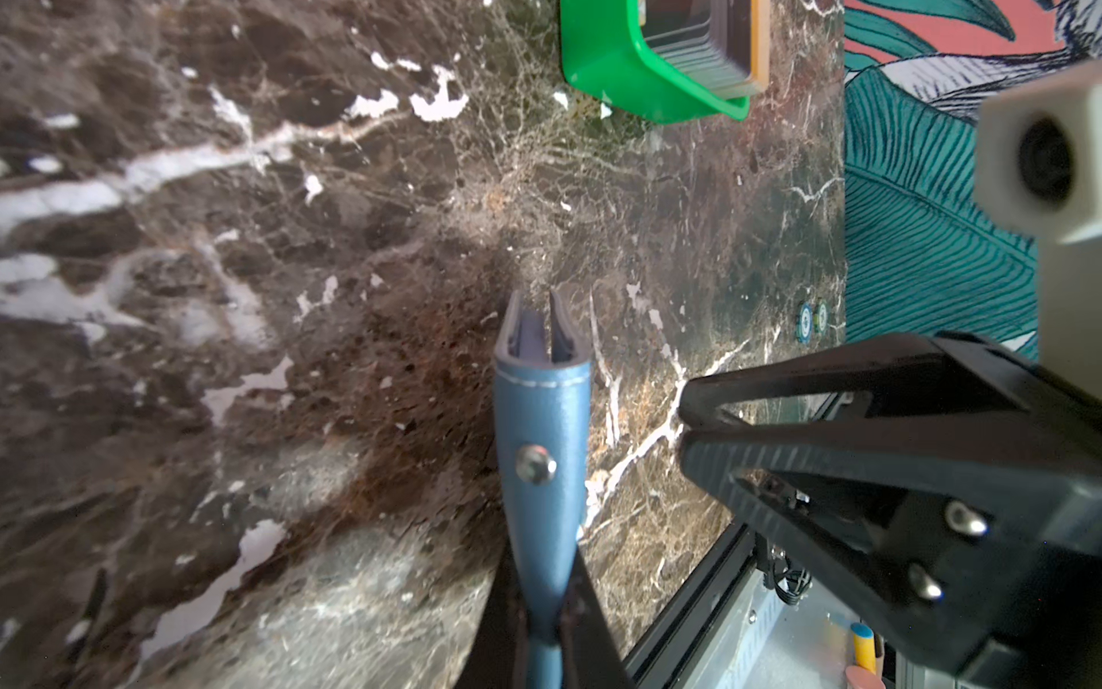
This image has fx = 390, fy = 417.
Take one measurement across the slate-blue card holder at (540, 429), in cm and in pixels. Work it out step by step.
Actual size ~ 1.5 cm
Edges: (501, 489), (586, 491)
Size in the image = sqrt((586 - 501)**2 + (491 - 489)**2) = 85 px
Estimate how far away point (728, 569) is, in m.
0.283
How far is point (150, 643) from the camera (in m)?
0.084
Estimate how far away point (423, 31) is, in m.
0.119
